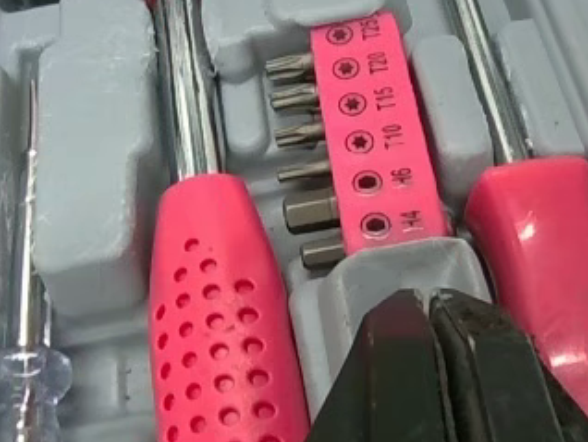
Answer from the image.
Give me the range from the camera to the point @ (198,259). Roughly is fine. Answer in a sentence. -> The point @ (198,259) has a depth from the camera of 11 cm.
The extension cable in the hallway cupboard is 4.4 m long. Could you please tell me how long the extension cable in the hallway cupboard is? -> 4.4 m
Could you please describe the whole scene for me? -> A grey moulded tray holds tools with pink handles and metal shafts, along with a pink strip of metal driver bits. The strip has labels such as T25, T10 and H4. Dark gripper fingers reach in from the bottom edge, and a thin metal tool with a clear end lies on the left.
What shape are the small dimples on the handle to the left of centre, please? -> Round to oval
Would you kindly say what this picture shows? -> It shows a close-up of a grey tool case holding pink-handled tools and a pink strip of driver bits, with dark gripper fingers at the bottom.
